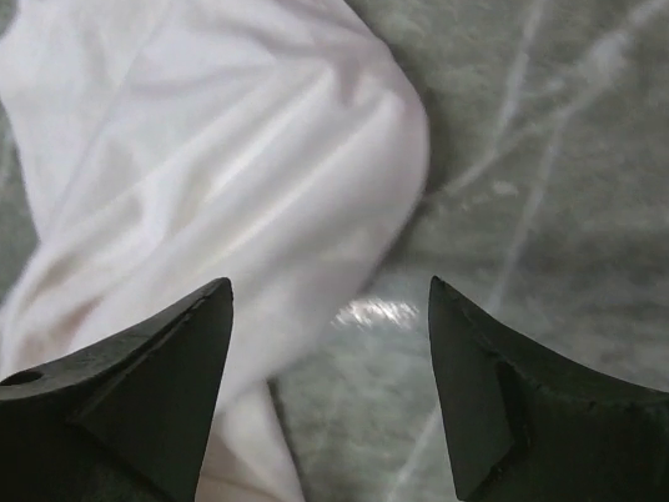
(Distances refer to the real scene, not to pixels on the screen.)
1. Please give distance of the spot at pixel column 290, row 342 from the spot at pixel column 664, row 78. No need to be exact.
roughly 6 inches
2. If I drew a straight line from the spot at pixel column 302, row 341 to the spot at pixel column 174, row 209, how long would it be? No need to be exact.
roughly 3 inches
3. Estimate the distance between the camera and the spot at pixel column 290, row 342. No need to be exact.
roughly 7 inches
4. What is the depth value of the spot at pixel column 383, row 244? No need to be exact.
roughly 7 inches
